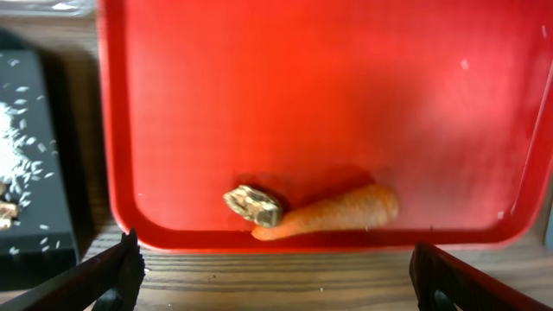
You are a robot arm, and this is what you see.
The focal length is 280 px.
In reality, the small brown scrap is 2.7 cm wide.
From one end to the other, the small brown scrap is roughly 5.0 cm.
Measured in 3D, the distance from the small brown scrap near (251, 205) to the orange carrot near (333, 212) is 7.0 cm.
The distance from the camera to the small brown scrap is 23.6 cm.
